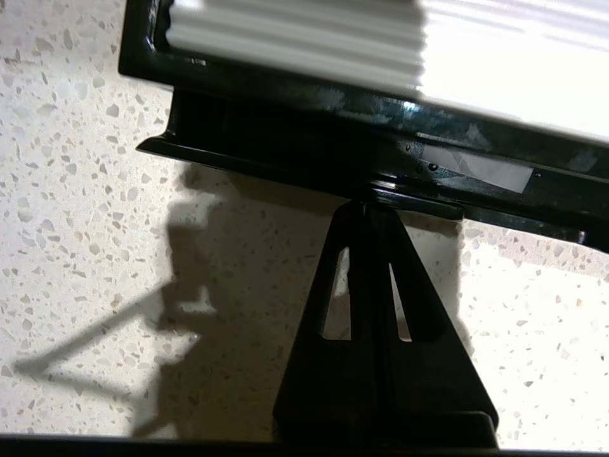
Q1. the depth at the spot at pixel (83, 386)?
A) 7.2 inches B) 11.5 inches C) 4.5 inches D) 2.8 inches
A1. A) 7.2 inches

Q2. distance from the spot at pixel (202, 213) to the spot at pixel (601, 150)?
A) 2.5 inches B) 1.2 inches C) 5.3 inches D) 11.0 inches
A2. C) 5.3 inches

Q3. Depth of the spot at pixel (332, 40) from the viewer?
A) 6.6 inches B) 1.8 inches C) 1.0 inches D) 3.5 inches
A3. D) 3.5 inches

